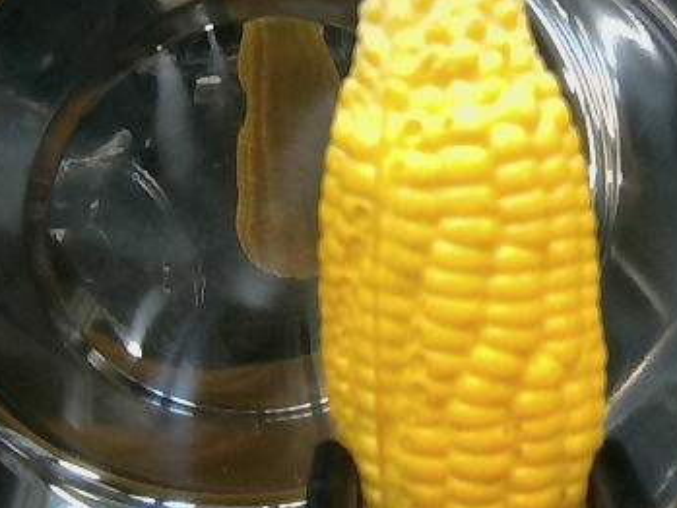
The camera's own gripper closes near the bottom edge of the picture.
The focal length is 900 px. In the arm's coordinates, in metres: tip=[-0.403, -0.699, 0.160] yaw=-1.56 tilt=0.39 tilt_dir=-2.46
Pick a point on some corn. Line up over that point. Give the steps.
Corn: pixel (466, 371)
Spot straight below the gripper: (466, 493)
Gap right in the image: about -0.006 m
Gap up in the image: about 0.038 m
Image right, in the arm's axes = (cos(yaw), sin(yaw)) = (cos(-1.56), sin(-1.56)) = (0.011, -1.000)
Image up, in the arm's axes = (-sin(yaw), cos(yaw)) = (1.000, 0.011)
Move = gap right * image right + gap up * image up = -0.006 * (0.011, -1.000) + 0.038 * (1.000, 0.011) = (0.038, 0.006) m
Goal = tip + move = (-0.403, -0.699) + (0.038, 0.006) = (-0.365, -0.693) m
Distance to move = sqrt(0.038^2 + 0.006^2) = 0.038 m
Lined up already (within 0.02 m)? 0.038 >= 0.02, so no
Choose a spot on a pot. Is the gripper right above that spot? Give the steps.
Pot: pixel (49, 390)
Spot straight below the gripper: (466, 493)
Gap right in the image: about -0.090 m
Gap up in the image: about -0.049 m, ignoring height (the point only appears above the landing spot because of the viewpoint)
Image right, in the arm's axes = (cos(yaw), sin(yaw)) = (cos(-1.56), sin(-1.56)) = (0.011, -1.000)
Image up, in the arm's axes = (-sin(yaw), cos(yaw)) = (1.000, 0.011)
Move = gap right * image right + gap up * image up = -0.090 * (0.011, -1.000) + (-0.049) * (1.000, 0.011) = (-0.050, 0.089) m
Goal = tip + move = (-0.403, -0.699) + (-0.050, 0.089) = (-0.453, -0.610) m
Distance to move = sqrt((-0.050)^2 + 0.089^2) = 0.102 m
Lined up (within 0.02 m)? 0.102 >= 0.02, so no
